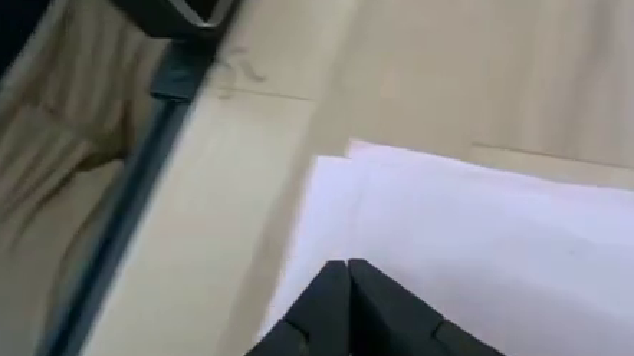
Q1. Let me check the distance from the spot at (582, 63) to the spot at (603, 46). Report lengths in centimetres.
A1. About 0.5 centimetres, straight-line.

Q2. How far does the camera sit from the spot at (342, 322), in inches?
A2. 2.9 inches, roughly.

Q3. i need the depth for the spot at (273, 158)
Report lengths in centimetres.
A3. That's 11.6 centimetres.

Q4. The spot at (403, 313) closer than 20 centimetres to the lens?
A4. Yes

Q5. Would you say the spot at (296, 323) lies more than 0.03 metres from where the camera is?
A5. Yes

